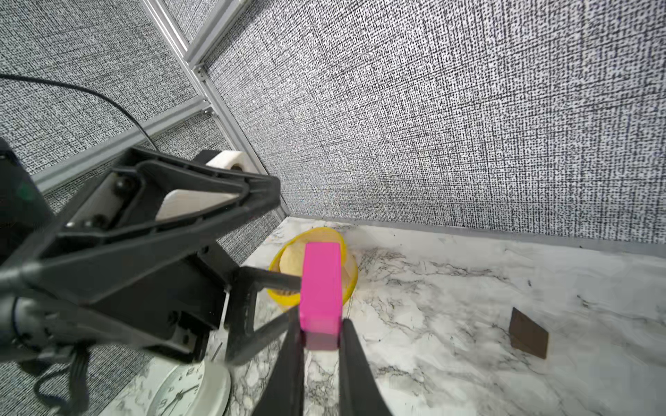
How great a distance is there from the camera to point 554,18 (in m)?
0.23

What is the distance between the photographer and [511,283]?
0.974 ft

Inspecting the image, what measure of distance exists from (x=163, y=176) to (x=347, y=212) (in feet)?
1.73

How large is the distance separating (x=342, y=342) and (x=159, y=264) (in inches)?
2.81

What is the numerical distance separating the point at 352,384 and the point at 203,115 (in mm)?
736

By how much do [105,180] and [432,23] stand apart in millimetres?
363

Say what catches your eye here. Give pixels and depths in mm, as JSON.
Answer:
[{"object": "pink bar", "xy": [320, 287], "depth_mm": 85}]

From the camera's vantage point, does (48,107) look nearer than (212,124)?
Yes

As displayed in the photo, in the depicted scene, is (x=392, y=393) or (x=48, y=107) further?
(x=48, y=107)

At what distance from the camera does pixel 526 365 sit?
0.766ft

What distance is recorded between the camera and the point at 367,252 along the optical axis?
45.9 centimetres

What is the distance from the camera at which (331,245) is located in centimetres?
9.9

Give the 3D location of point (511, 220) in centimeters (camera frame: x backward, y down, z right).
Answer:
(-36.8, 3.0, 29.8)

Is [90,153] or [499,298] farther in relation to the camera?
[90,153]

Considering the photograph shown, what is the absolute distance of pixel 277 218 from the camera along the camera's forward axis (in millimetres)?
818

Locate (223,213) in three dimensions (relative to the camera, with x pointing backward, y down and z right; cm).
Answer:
(-9.2, 0.5, -4.0)

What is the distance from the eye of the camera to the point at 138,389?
45.5 cm

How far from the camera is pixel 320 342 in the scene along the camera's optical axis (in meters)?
0.09
